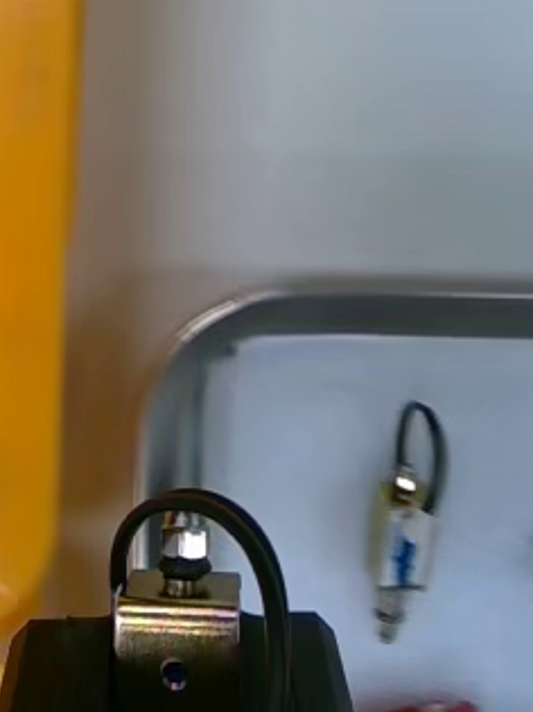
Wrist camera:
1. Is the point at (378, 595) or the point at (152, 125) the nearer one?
Going with the point at (152, 125).
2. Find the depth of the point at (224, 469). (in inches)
Maybe 10.7 inches.
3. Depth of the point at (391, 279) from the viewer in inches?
Its depth is about 10.1 inches.
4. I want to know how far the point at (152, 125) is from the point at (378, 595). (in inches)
It's about 6.2 inches.
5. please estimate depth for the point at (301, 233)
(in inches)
Maybe 9.8 inches.
